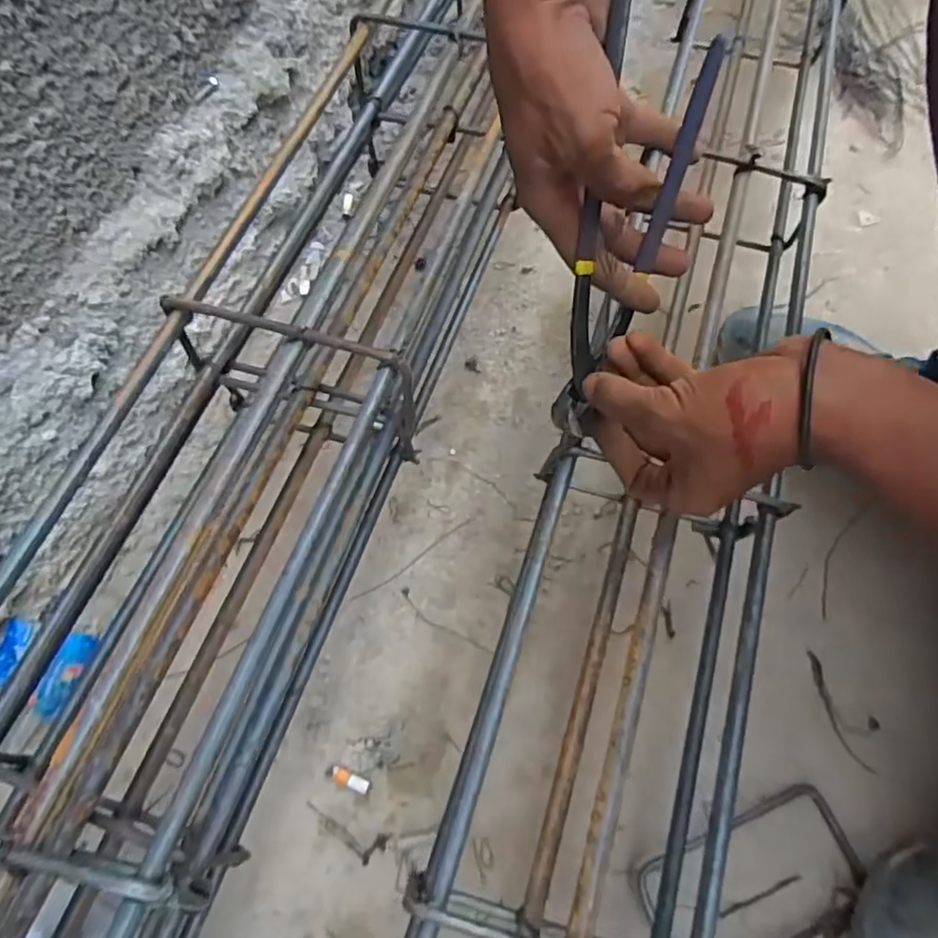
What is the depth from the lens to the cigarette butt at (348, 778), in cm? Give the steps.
Edge pixels: (328, 769), (369, 790)
Real size across the line of sight ≈ 3.2 cm
Size in the image = √((369 - 328)² + (790 - 769)²) = 46 px
Focal length ≈ 620 px
Distance = focal length × real size / size in the image = 620 × 3.2 / 46 = 43.1 cm
